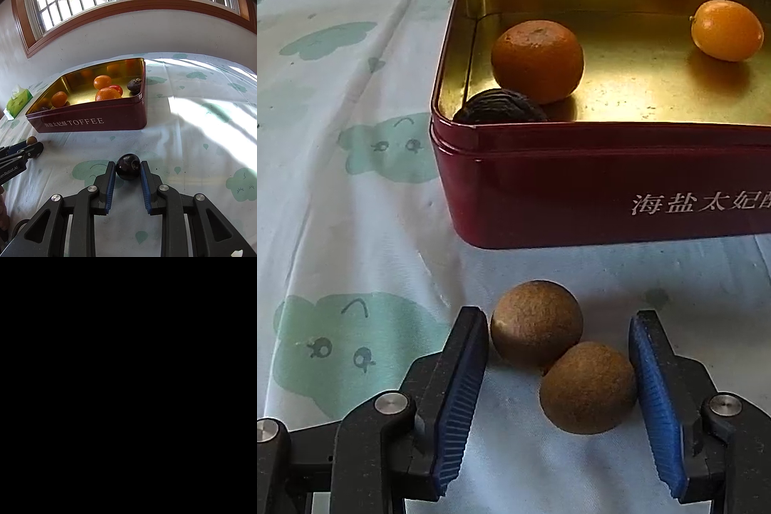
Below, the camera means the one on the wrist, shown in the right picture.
Operator: Measure how far point (x=629, y=83) and the red toffee tin at (x=696, y=188) are from each other. Tell me briefly.
Robot: Around 0.098 m.
Operator: how far is it point (x=440, y=91) to point (x=289, y=381)
Answer in a sentence.
Robot: That's roughly 0.101 m.
Operator: How far is it from point (x=519, y=239) over to point (x=436, y=50)? Tell me briefly.
Robot: Roughly 0.142 m in a straight line.
Operator: What's the spatial distance between point (x=426, y=328) and point (x=424, y=20)? Tell me briefly.
Robot: Close to 0.208 m.
Operator: camera to the red toffee tin at (x=696, y=188) distance pls
Answer in a sentence.
Robot: It's 0.122 m away.
Operator: How far does the camera sit from point (x=424, y=20)? Tell me briefly.
Robot: 0.247 m.
